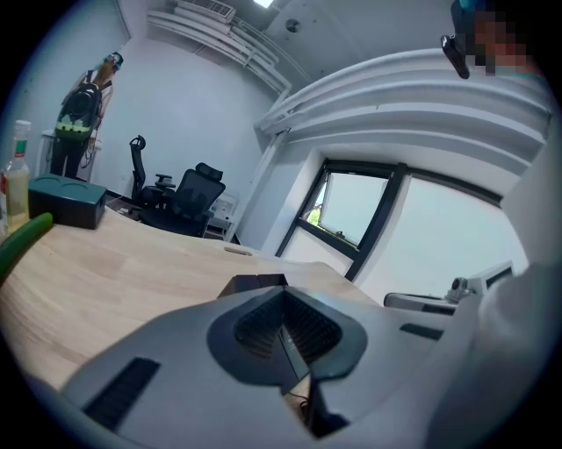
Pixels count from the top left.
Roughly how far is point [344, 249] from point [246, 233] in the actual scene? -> They're about 54.6 in apart.
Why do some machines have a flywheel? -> A flywheel stores rotational energy, which helps keep the machine turning at a steady speed.
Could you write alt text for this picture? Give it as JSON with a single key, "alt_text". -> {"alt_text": "Tilted fisheye view past a grey and black gripper, showing a table, office chairs, a person standing by a white wall, and a dark-framed window."}
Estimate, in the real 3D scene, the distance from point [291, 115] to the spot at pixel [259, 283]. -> Estimated: 69.4 in.
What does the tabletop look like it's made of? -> Light-coloured wood
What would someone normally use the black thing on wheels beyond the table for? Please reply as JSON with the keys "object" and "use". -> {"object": "office chair", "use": "sitting on, usually while working at a desk"}
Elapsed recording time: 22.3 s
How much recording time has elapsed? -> 22.3 s
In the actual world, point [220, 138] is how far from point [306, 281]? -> approx 85.6 in
